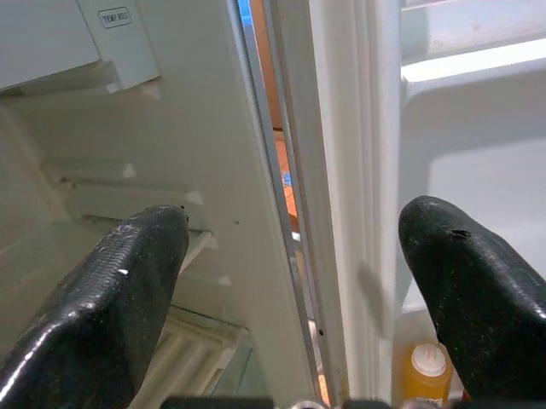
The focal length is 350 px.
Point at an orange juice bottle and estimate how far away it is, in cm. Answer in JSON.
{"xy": [427, 368], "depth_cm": 41.7}
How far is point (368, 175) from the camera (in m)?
0.22
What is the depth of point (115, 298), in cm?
6.0
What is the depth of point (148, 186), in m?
0.39
